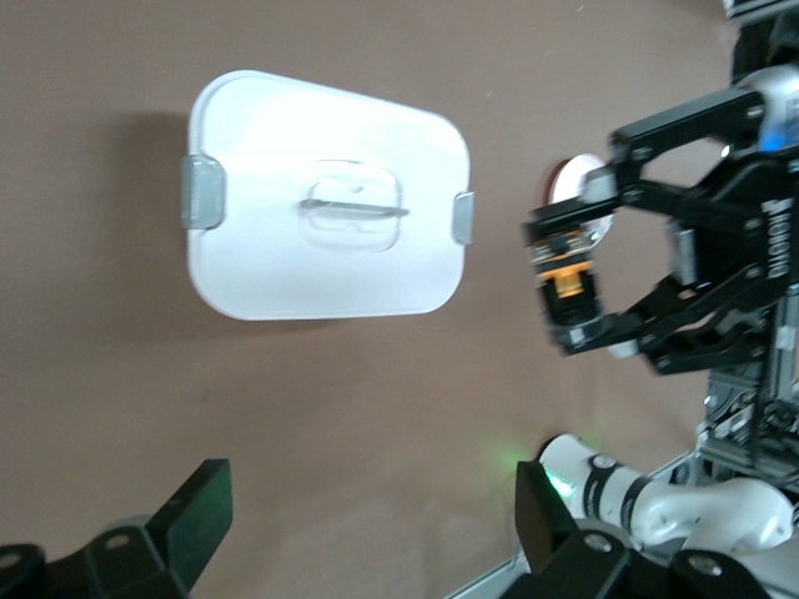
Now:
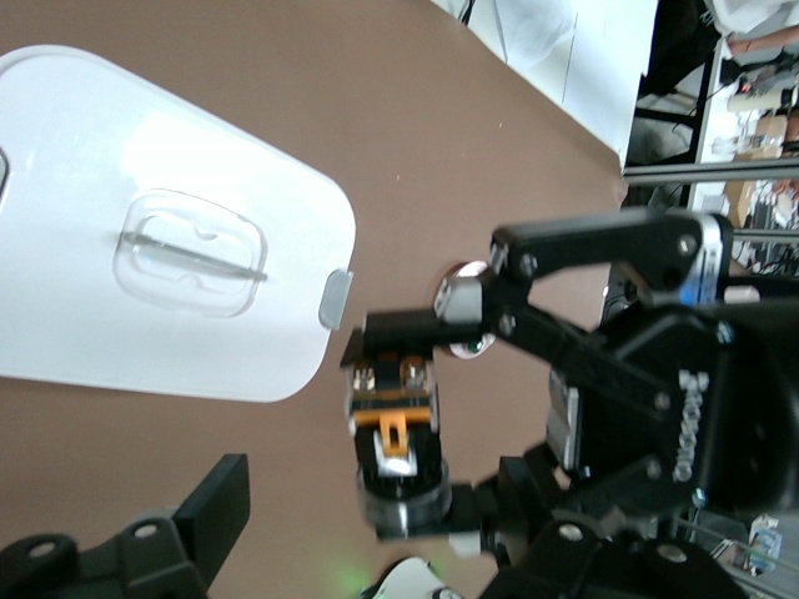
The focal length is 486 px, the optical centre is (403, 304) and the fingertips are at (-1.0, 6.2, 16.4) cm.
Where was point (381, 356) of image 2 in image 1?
[550, 235]
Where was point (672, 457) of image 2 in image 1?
[765, 262]
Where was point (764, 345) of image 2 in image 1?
out of view
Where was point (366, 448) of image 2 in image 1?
[550, 294]
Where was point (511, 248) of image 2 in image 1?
[627, 144]
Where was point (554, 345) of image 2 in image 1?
[666, 203]
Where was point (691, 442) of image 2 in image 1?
[777, 248]
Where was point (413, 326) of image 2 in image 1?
[569, 209]
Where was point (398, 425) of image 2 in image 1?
[569, 276]
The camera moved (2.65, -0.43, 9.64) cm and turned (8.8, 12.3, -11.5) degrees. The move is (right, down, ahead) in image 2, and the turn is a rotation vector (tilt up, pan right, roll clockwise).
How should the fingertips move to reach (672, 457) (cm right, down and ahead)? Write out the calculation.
In image 1: (765, 262)
Lens distortion: small
With the camera's turn undone = (765, 262) rotated by (-8.8, -12.3, 11.5) degrees = (620, 392)
Parallax in y = 392 − 457 = -65 px
Pixels from centre = 392 − 304 = 88 px
Depth = (focal length × move down − pixels from centre × move ahead) ÷ parallax = (486 × (-0.43) − 88 × 9.64) ÷ (-65) = (-208.98 − 848.32) ÷ (-65) = -1057.3 ÷ (-65) = 16.3 cm
Right of the camera = (x − centre x) × depth ÷ focal length = (672 − 403) × 16.3 ÷ 486 = 9.0 cm
Down from the camera = (y − centre y) × depth ÷ focal length = (457 − 304) × 16.3 ÷ 486 = 5.1 cm
From the fingertips = (right, down, depth) − fingertips = (9.0, 5.1, 16.3) − (-1.0, 6.2, 16.4) = (10.0, -1.1, -0.1) cm
Between the fingers? no
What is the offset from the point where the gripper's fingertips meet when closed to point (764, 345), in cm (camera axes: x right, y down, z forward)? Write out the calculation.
In image 1: out of view, so can't triangulate
Depth by eye ≈ 15.7 cm
Right of the camera = (x − centre x) × depth ÷ focal length = (764 − 403) × 15.7 ÷ 486 = 11.7 cm
Down from the camera = (y − centre y) × depth ÷ focal length = (345 − 304) × 15.7 ÷ 486 = 1.3 cm
From the fingertips = (right, down, depth) − fingertips = (11.7, 1.3, 15.7) − (-1.0, 6.2, 16.4) = (12.7, -4.9, -0.7) cm
Between the fingers? no
